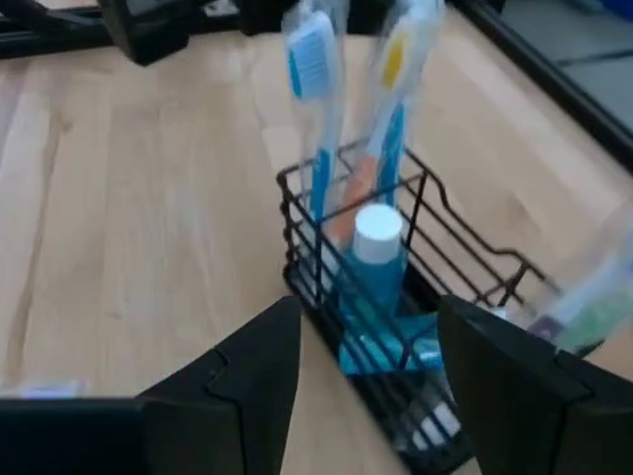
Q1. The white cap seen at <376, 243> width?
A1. Close to 2.1 cm.

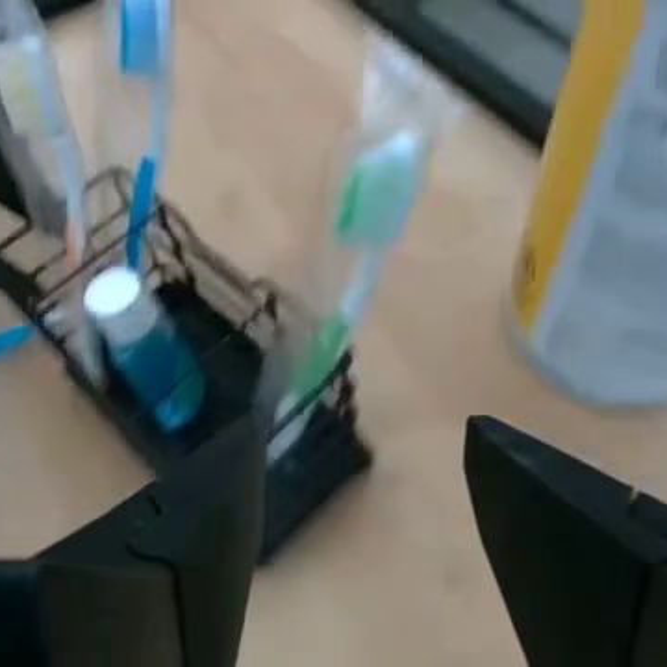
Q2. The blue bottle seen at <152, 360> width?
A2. Close to 2.7 cm.

